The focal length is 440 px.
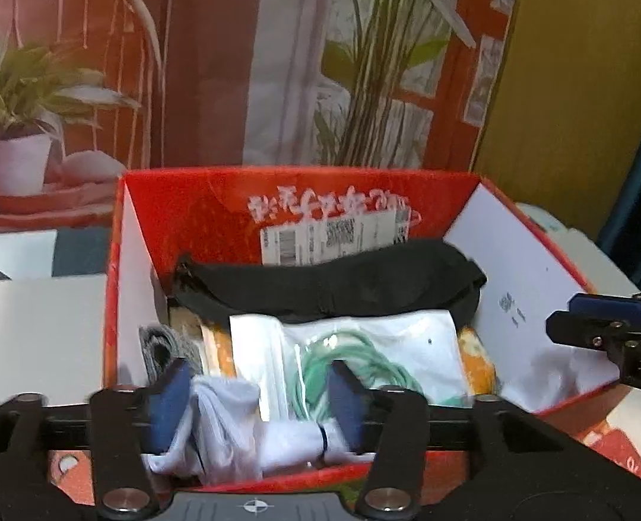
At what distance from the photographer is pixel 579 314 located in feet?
0.734

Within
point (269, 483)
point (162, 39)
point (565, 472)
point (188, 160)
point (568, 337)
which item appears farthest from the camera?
point (188, 160)

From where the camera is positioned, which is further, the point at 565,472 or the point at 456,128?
the point at 456,128

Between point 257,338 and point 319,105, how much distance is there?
39.5 centimetres

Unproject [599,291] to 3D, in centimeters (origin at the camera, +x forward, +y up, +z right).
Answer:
(47.9, -3.8, 35.7)

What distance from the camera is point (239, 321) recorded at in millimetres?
258

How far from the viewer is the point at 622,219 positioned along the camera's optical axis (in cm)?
63.3

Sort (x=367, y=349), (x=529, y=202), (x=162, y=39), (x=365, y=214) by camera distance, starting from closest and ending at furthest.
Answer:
(x=367, y=349)
(x=365, y=214)
(x=162, y=39)
(x=529, y=202)

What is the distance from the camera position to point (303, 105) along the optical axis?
1.815 feet

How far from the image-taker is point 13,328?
292mm

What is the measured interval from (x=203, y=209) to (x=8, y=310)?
196mm

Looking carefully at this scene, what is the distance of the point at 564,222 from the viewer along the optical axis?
69.3 centimetres

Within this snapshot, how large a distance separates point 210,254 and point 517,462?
28.3 centimetres

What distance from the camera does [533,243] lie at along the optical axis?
0.308 m

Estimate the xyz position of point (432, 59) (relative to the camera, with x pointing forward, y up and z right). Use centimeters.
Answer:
(56.1, 27.7, 16.5)

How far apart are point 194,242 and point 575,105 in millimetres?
621

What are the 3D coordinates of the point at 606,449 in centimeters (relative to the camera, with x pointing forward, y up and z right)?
(29.7, -15.9, 25.4)

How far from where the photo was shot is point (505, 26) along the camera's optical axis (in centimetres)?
55.5

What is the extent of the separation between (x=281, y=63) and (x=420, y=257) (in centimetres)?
32.2

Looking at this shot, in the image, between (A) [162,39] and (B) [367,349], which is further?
(A) [162,39]

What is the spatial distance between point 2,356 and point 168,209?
0.176m

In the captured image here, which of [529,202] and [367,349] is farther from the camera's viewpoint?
[529,202]

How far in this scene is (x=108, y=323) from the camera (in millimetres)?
170
